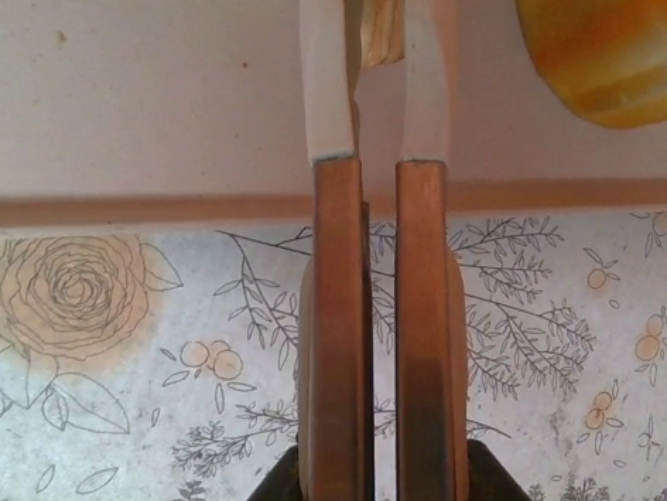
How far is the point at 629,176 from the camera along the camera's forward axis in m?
0.200

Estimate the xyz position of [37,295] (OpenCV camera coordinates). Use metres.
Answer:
(-0.079, 0.012, 0.151)

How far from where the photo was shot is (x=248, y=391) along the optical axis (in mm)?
171

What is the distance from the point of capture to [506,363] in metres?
0.197

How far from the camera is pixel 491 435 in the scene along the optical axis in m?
0.199

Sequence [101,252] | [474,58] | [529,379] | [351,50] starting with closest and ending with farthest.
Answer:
[351,50], [101,252], [474,58], [529,379]

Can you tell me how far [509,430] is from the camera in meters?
0.201

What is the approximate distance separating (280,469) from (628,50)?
0.147 m

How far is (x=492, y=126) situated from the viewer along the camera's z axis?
0.181m

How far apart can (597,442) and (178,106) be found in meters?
0.200

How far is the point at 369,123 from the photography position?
0.554ft

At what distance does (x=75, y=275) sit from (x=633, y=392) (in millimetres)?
211

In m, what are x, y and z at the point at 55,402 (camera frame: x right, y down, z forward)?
(-0.077, 0.043, 0.156)

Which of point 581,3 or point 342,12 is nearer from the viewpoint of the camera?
point 342,12

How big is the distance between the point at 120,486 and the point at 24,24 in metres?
0.127

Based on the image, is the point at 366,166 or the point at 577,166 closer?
the point at 366,166

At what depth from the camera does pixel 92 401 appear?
0.520 feet

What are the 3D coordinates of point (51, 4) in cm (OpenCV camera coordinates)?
(-6.9, -6.0, 14.3)

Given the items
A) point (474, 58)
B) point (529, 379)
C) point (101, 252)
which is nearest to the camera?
point (101, 252)

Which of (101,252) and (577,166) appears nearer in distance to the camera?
(101,252)

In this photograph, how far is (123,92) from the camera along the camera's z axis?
149mm

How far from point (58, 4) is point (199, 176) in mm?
52

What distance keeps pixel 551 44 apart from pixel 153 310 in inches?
5.72
